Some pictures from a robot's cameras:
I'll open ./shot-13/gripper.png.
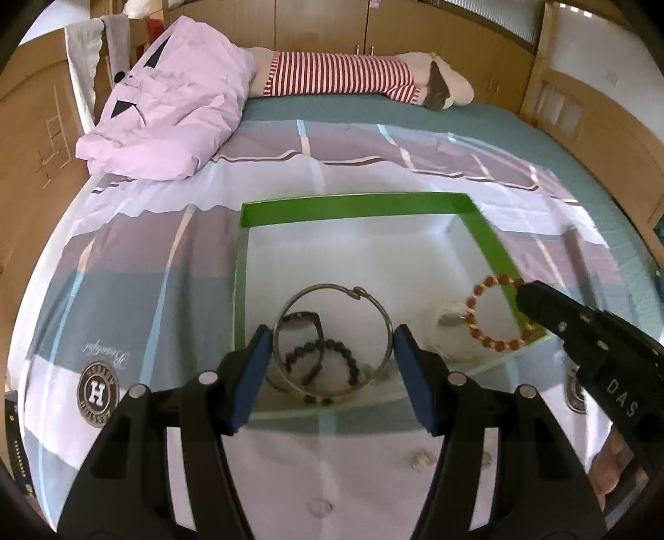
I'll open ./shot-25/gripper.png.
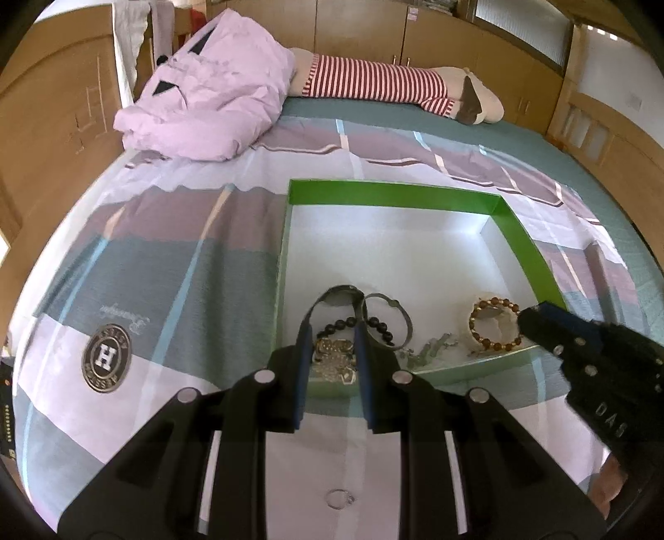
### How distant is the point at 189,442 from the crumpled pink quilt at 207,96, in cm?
58.9 cm

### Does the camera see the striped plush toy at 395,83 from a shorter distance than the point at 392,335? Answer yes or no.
no

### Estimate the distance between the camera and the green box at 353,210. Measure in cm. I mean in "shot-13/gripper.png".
28.6 cm

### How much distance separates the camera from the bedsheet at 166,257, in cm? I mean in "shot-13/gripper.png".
29.2 cm

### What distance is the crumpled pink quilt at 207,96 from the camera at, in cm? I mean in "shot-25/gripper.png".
40.9 cm

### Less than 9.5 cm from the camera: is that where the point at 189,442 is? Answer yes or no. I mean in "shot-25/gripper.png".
yes

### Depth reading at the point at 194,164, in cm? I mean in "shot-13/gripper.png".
39.2 cm

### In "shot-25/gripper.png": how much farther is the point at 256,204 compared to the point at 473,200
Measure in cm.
5.4 cm

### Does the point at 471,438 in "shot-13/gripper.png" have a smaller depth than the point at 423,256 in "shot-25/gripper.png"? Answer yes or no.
yes

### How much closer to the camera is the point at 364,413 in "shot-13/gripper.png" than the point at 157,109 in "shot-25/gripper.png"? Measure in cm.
15.4 cm

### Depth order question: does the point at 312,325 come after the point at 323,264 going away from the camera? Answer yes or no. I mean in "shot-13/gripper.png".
no

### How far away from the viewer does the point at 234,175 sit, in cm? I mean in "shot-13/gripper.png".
41.0 cm

